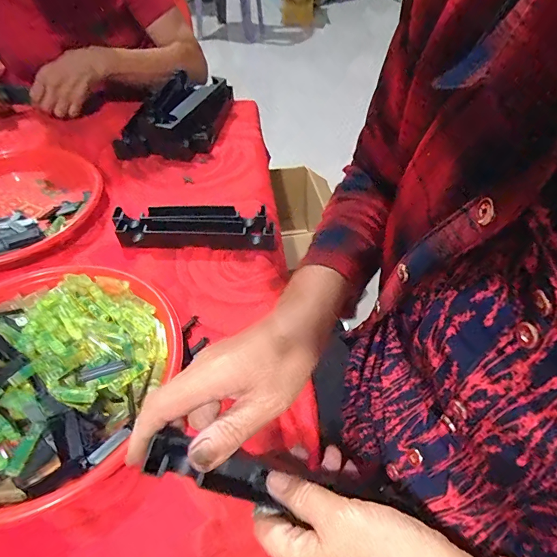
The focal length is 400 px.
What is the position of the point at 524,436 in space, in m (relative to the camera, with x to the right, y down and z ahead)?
(0.119, 0.076, 0.191)

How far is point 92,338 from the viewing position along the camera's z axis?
0.386 metres

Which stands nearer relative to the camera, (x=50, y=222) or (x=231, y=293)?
(x=231, y=293)

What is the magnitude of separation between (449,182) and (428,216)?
0.023m

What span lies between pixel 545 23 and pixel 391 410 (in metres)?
0.251

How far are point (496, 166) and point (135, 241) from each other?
42.0cm

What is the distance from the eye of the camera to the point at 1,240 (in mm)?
491

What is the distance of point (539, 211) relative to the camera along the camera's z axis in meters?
0.160

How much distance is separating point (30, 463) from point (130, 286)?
18.4cm

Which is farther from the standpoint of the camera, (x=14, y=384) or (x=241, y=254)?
(x=241, y=254)

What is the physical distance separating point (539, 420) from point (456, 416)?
0.051 meters

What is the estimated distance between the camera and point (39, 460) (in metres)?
0.319

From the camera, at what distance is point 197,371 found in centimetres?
25.4

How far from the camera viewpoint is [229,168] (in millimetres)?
635

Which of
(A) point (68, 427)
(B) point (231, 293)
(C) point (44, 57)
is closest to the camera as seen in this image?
(A) point (68, 427)

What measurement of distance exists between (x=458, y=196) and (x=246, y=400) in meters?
0.171

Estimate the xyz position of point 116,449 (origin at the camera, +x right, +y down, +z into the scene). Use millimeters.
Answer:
(-130, 137, 318)

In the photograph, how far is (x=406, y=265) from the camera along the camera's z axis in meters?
0.241

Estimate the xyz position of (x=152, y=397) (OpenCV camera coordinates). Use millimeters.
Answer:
(-80, 76, 253)

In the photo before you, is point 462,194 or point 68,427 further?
point 68,427

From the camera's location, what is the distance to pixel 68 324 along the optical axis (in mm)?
390

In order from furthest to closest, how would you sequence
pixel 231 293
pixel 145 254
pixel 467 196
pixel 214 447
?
pixel 145 254
pixel 231 293
pixel 214 447
pixel 467 196

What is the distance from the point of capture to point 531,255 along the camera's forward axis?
6.64 inches
